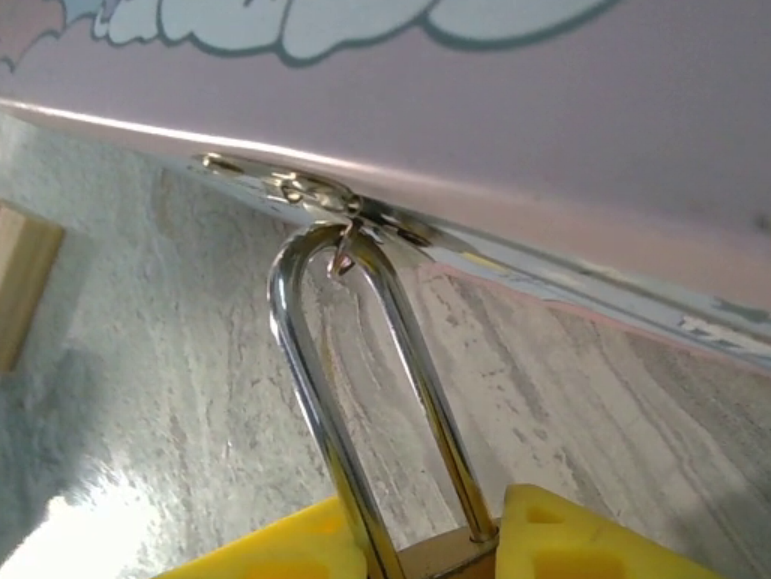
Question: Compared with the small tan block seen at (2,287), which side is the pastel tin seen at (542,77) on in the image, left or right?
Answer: right

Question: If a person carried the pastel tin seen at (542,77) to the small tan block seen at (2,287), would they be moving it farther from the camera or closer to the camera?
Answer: farther

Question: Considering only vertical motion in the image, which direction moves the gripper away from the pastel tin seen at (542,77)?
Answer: down

